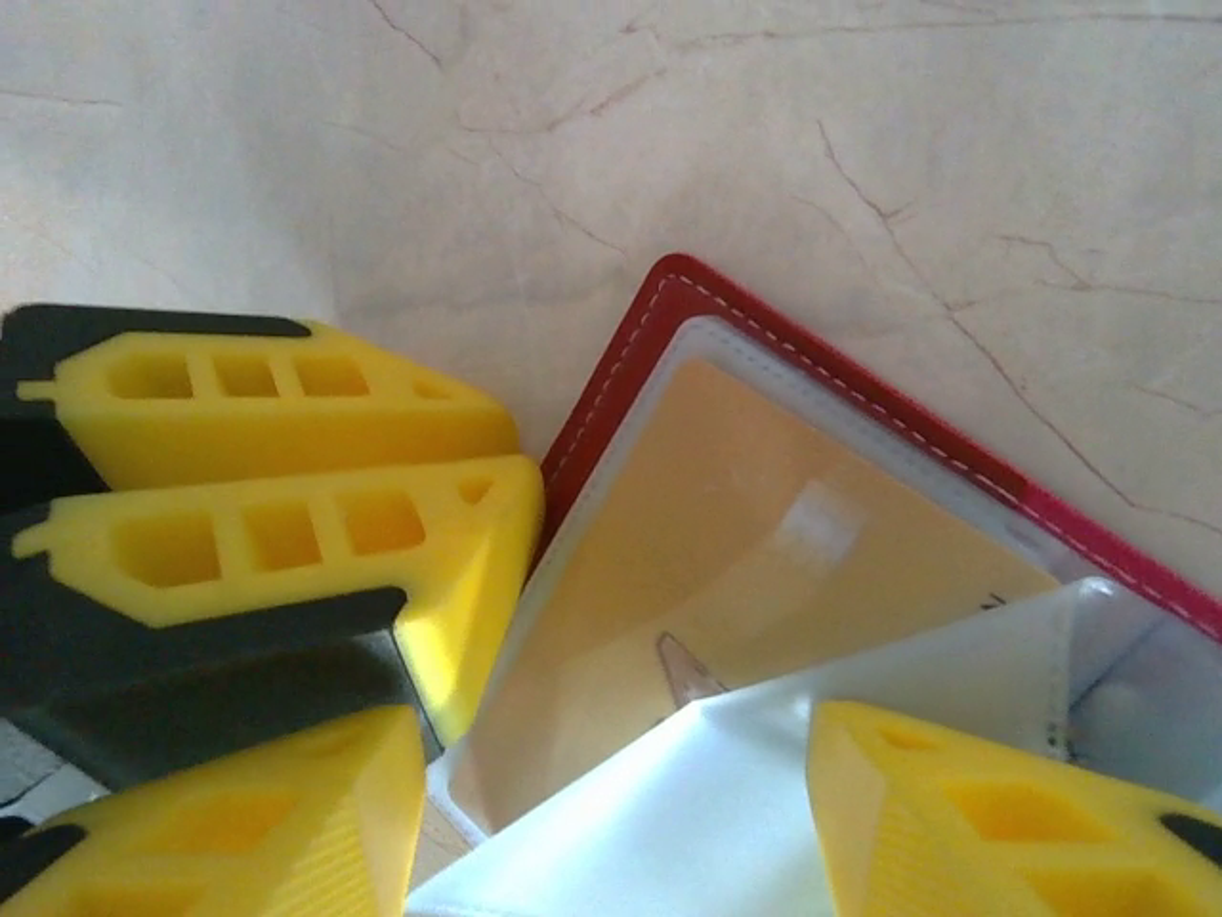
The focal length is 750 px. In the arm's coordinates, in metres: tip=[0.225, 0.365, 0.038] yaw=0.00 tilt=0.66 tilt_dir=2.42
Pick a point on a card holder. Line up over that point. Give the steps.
Card holder: at (661, 352)
Where the gripper would land: (678, 696)
Offset right in the image ~ -0.005 m
Offset up in the image ~ 0.050 m
Image right, in the arm's axes = (cos(yaw), sin(yaw)) = (cos(0.00), sin(0.00)) = (1.000, 0.000)
Image up, in the arm's axes = (-sin(yaw), cos(yaw)) = (0.000, 1.000)
Move = offset right * image right + offset up * image up = -0.005 * (1.000, 0.000) + 0.050 * (0.000, 1.000) = (-0.005, 0.050) m
Target = tip + move = (0.225, 0.365) + (-0.005, 0.050) = (0.220, 0.415) m
Length of the move = sqrt((-0.005)**2 + 0.050**2) = 0.050 m
Lined up before the move (within 0.02 m)? 0.050 >= 0.02, so no
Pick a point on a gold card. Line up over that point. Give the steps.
Gold card: at (764, 554)
Where the gripper would land: (678, 696)
Offset right in the image ~ 0.013 m
Offset up in the image ~ 0.021 m
Image right, in the arm's axes = (cos(yaw), sin(yaw)) = (cos(0.00), sin(0.00)) = (1.000, 0.000)
Image up, in the arm's axes = (-sin(yaw), cos(yaw)) = (0.000, 1.000)
Move = offset right * image right + offset up * image up = 0.013 * (1.000, 0.000) + 0.021 * (0.000, 1.000) = (0.013, 0.021) m
Target = tip + move = (0.225, 0.365) + (0.013, 0.021) = (0.238, 0.386) m
Length of the move = sqrt(0.013**2 + 0.021**2) = 0.025 m
Lined up before the move (within 0.02 m)? 0.025 >= 0.02, so no
